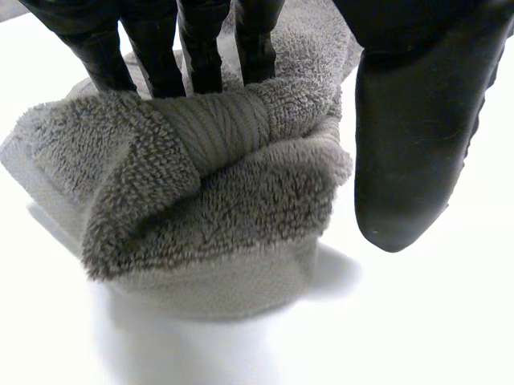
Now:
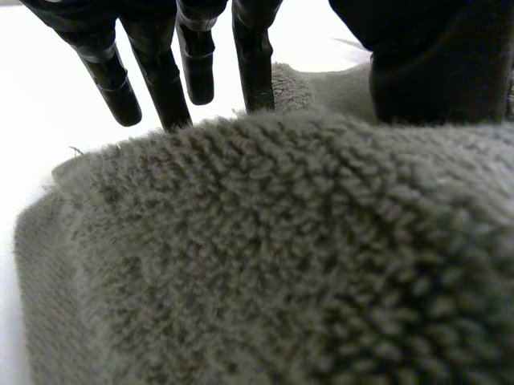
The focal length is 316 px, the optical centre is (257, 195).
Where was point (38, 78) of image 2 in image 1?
out of view
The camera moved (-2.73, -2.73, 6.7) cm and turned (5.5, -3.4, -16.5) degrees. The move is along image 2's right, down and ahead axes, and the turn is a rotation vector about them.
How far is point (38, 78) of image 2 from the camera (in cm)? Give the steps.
In image 1: out of view, so can't triangulate
Depth ~ 34.8 cm
